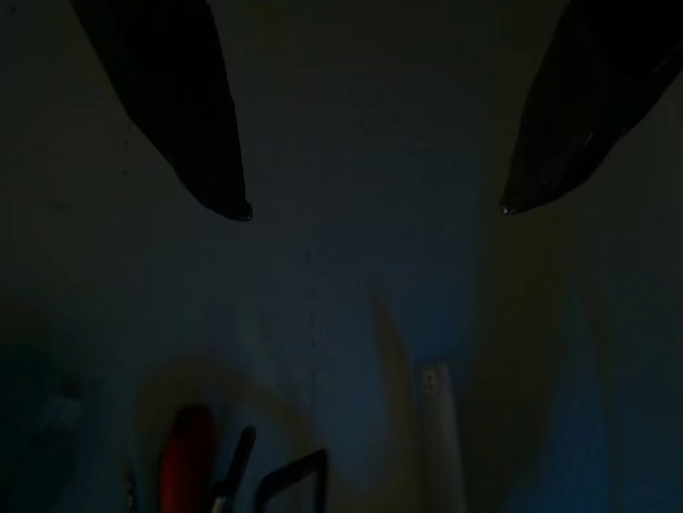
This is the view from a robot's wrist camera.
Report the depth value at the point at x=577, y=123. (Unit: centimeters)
8.0 cm
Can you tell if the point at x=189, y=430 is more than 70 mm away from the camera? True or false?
true
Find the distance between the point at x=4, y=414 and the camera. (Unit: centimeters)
14.6 cm
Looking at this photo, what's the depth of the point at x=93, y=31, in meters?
0.063 m
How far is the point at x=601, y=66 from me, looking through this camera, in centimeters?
7.2 cm
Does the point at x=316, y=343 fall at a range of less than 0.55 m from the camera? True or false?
true
